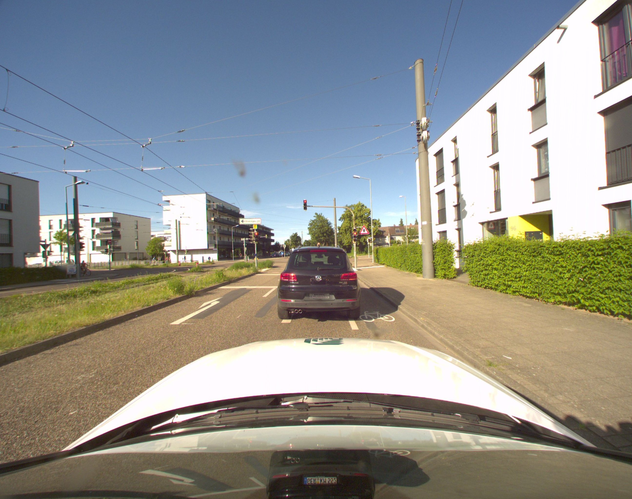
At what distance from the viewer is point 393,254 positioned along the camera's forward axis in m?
16.9

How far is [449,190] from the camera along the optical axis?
620 inches

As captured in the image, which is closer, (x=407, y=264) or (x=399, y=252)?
(x=407, y=264)

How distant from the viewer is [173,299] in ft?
23.9

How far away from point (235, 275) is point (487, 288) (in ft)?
38.5

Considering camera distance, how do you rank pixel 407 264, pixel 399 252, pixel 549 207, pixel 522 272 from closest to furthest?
1. pixel 522 272
2. pixel 549 207
3. pixel 407 264
4. pixel 399 252

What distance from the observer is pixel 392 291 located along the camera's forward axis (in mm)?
7975

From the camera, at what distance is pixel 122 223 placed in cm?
6175

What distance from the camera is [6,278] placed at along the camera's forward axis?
1660 centimetres

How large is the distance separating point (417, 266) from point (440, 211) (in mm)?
6668

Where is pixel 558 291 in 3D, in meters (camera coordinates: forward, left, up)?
(5.32, -5.37, -0.96)

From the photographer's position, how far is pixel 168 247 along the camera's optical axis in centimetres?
5718

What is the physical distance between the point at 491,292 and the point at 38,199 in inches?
1390

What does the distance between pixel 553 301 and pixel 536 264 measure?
0.91 metres

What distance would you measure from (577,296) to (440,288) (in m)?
3.39

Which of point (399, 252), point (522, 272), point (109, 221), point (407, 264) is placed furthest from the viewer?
point (109, 221)

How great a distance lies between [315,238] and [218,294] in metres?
62.2

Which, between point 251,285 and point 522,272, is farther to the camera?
point 251,285

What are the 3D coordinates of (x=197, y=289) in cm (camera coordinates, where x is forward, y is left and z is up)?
(901, 466, -156)

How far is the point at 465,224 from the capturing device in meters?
14.2

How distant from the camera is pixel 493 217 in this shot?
11861 millimetres

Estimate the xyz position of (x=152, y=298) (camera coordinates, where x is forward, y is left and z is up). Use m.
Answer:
(6.88, 4.89, -1.46)

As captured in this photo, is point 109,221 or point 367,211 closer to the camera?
point 367,211
